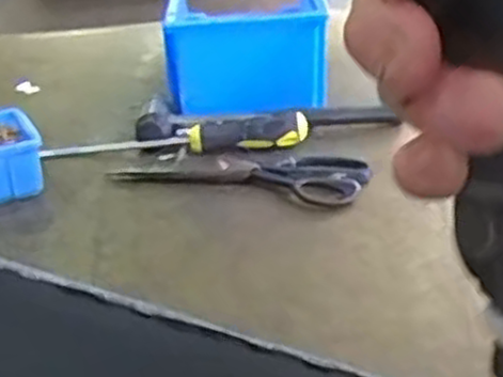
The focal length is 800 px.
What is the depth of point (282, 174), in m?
0.689
